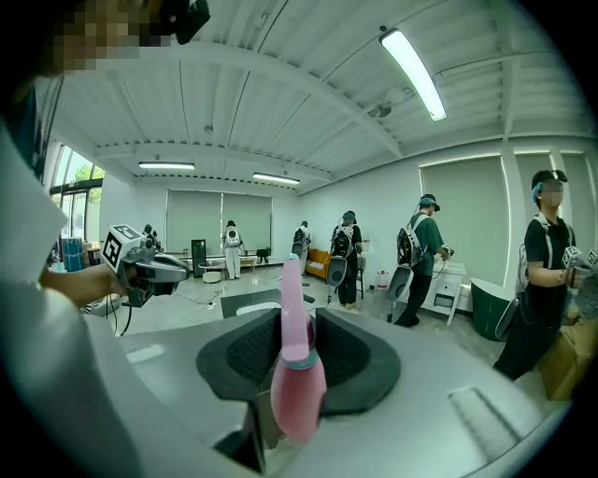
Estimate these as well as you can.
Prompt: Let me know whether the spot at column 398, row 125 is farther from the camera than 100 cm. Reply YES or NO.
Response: YES

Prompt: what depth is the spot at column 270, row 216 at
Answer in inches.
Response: 207.3 in

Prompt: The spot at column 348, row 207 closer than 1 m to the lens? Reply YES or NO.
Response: NO

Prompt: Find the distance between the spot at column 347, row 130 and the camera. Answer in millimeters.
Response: 1956 mm

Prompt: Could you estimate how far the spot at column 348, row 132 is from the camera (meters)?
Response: 1.995 m

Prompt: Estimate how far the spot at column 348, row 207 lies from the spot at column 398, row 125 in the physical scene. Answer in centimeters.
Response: 229.8 cm

